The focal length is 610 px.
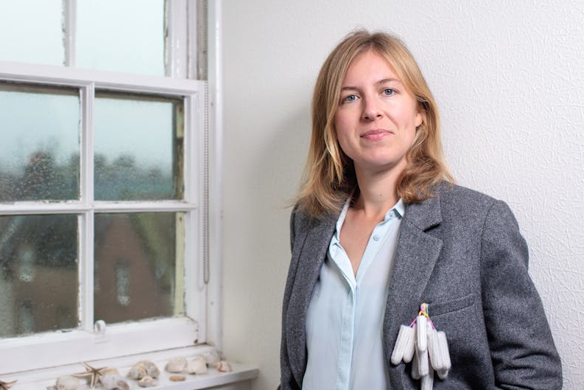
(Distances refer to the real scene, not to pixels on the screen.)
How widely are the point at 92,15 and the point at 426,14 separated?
1.07m

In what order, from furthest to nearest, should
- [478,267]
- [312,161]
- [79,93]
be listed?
1. [79,93]
2. [312,161]
3. [478,267]

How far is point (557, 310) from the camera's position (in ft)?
3.93

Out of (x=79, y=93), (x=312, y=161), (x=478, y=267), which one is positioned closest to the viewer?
(x=478, y=267)

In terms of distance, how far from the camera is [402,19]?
1455 millimetres

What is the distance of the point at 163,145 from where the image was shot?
6.70ft

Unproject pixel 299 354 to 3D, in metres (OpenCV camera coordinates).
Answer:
(0.01, 0.34, 1.31)

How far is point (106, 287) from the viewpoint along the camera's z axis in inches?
75.0

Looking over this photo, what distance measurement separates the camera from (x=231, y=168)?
6.63ft

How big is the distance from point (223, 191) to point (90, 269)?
0.51 metres

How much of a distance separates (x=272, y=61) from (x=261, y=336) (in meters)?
0.85

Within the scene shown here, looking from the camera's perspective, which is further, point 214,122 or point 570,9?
point 214,122

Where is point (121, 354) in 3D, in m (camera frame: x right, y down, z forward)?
(-0.55, 0.51, 1.90)

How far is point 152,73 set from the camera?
6.63ft

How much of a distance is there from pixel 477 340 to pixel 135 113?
52.0 inches

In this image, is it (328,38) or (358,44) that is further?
(328,38)

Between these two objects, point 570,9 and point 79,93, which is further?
point 79,93

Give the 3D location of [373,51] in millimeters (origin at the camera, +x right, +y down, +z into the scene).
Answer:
(166, -294, 1259)

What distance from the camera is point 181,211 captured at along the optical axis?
208cm

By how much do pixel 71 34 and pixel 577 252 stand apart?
1.49 meters

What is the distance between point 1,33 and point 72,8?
0.75 feet

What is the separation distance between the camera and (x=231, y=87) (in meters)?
2.02

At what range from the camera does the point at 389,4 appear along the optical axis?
4.89 feet
